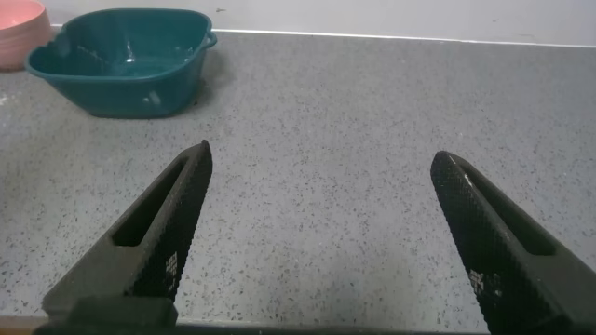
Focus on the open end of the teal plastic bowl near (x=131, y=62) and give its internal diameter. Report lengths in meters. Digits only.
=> 0.212
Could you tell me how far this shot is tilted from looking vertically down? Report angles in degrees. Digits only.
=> 43
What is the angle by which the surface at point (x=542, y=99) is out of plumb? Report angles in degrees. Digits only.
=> 90
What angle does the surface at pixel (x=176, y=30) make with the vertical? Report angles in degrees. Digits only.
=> 15
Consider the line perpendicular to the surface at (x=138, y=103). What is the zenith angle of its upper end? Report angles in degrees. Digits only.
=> 72
